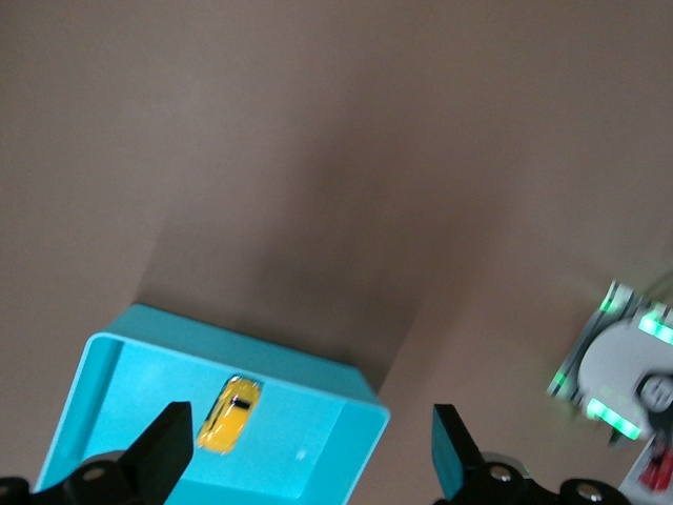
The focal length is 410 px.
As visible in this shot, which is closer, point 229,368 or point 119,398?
point 229,368

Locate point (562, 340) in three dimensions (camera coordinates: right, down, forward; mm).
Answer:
(338, 127, 616)

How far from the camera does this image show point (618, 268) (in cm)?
60.3

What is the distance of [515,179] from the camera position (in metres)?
0.529

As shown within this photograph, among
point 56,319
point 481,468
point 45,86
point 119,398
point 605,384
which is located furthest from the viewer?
point 605,384

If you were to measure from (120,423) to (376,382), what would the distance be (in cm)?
33.3

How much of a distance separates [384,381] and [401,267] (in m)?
0.166

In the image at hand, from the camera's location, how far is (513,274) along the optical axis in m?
0.566

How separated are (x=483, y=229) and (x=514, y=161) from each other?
9.5cm

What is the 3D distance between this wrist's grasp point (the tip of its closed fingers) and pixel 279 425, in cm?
43.0

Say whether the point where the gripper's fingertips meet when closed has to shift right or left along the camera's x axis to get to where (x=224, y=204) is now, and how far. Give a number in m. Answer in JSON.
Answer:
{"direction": "left", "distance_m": 0.120}

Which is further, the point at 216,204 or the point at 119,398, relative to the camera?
the point at 119,398

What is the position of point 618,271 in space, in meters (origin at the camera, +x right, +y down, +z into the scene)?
(0.418, 0.022, 0.605)

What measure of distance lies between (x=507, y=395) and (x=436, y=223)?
0.304m

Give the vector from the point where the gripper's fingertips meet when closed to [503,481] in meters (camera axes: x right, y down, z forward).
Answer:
(0.051, -0.007, -0.064)

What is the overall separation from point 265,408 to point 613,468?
634mm

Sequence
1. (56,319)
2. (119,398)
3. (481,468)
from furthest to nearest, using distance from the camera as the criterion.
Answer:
(119,398) → (56,319) → (481,468)

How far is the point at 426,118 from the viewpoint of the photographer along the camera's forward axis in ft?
1.587

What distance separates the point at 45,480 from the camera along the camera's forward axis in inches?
15.64

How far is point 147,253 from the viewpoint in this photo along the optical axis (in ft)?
1.502

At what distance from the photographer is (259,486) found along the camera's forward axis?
57.4 centimetres

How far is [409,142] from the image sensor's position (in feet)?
1.598

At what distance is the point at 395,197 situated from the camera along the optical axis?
50.1 centimetres

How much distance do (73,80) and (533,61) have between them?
1.683 feet

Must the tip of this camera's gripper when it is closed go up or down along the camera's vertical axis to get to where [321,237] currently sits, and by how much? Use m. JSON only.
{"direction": "up", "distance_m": 0.086}

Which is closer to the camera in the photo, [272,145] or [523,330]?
[272,145]

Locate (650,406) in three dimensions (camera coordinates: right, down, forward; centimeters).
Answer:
(40.2, 19.4, 52.4)
